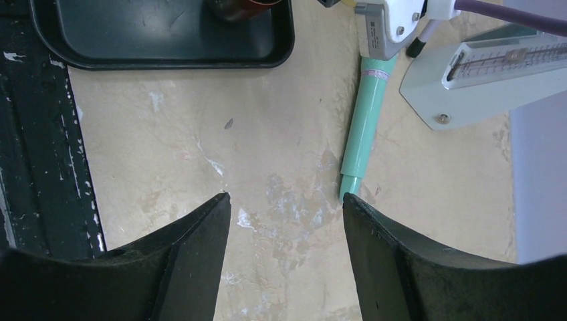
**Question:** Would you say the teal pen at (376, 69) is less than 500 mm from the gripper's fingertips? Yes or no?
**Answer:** yes

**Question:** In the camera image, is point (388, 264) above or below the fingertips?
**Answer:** below

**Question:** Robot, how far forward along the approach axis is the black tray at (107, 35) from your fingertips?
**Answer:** approximately 0.194 m

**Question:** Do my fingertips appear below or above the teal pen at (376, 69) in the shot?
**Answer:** below

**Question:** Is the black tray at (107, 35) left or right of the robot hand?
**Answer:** left

